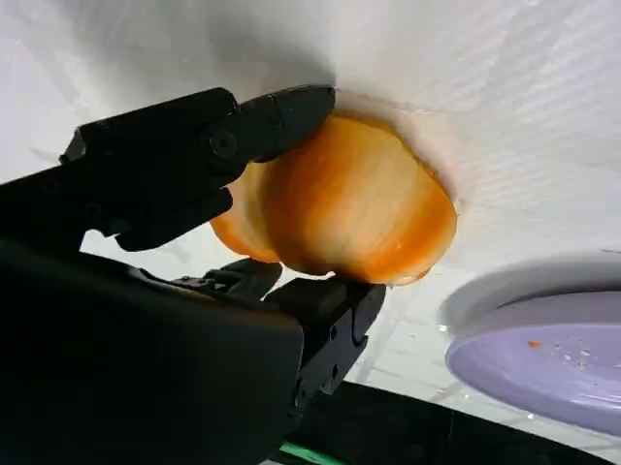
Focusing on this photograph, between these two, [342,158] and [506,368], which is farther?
[506,368]

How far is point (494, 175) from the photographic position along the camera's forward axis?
5.75 inches

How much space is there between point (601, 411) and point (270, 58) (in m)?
0.323

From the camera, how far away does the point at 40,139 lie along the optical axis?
225 millimetres

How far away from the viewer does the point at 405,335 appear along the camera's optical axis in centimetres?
30.6

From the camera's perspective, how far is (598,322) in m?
0.159

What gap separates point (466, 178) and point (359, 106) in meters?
0.052

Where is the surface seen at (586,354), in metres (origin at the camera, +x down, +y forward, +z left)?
(0.074, 0.235, -0.172)

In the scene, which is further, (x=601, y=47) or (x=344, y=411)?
(x=344, y=411)

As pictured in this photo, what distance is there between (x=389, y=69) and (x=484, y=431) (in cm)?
83.8

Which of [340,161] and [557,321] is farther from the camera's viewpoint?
[557,321]

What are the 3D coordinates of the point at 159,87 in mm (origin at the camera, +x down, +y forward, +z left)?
(-63, 161, 64)

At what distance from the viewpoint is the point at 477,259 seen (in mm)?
194

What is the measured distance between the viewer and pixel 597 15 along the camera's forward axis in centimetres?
9.4

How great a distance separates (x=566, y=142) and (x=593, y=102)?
0.016 meters

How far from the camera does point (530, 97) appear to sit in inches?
4.58

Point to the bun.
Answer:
[349, 209]

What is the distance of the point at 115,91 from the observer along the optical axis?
171 millimetres
